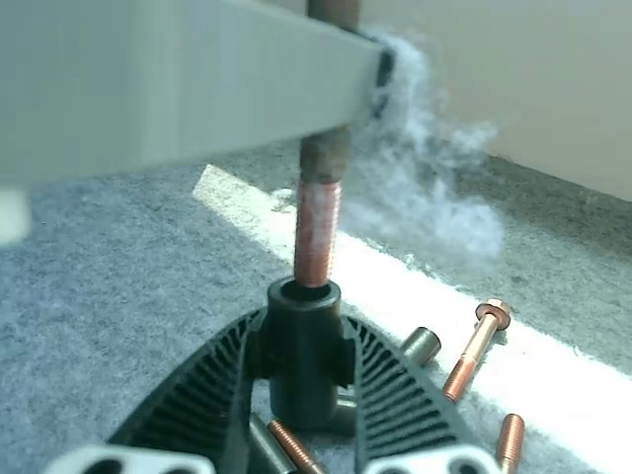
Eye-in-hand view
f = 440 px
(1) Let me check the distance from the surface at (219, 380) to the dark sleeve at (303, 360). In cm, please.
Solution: about 2.3 cm
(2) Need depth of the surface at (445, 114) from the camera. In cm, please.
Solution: about 47.1 cm
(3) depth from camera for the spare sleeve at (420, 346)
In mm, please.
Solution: about 234 mm
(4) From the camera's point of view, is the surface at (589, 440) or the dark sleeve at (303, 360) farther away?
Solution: the surface at (589, 440)
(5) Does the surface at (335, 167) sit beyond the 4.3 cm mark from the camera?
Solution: yep
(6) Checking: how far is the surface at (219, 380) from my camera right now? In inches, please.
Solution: about 3.7 in
